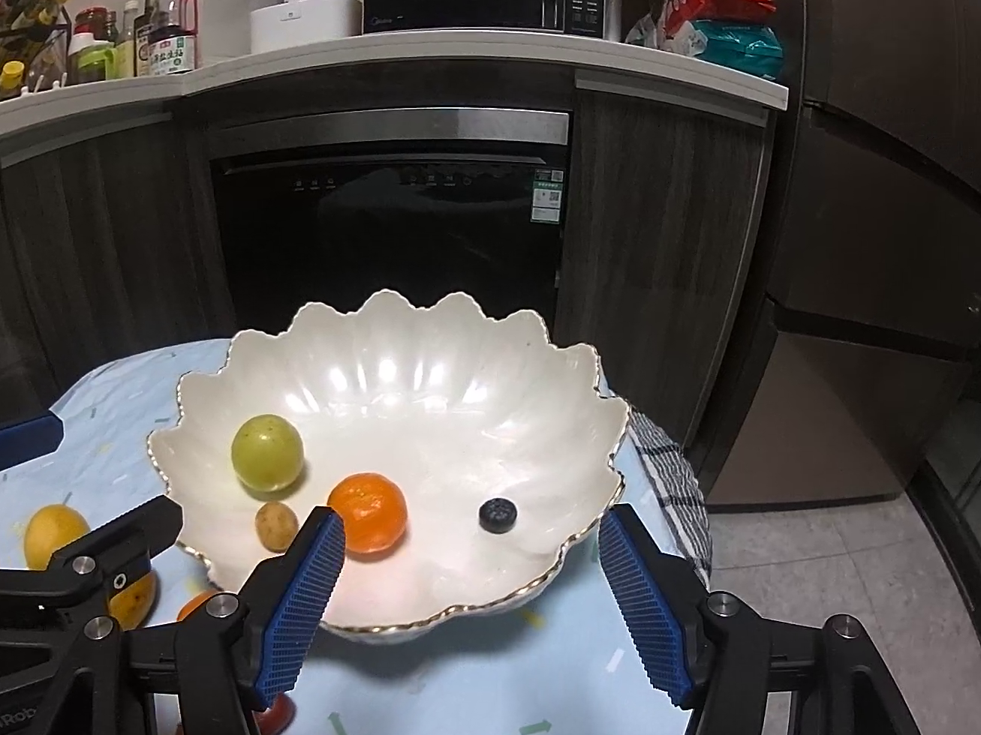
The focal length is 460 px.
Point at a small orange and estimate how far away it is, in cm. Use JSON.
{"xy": [371, 505], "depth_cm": 23.0}
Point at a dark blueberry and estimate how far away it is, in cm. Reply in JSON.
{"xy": [495, 515], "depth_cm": 25.5}
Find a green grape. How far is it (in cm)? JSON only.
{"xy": [266, 448], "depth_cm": 25.5}
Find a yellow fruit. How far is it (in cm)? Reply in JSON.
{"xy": [133, 603], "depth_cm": 18.2}
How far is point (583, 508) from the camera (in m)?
0.222
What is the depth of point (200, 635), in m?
0.064
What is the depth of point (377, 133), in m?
0.601
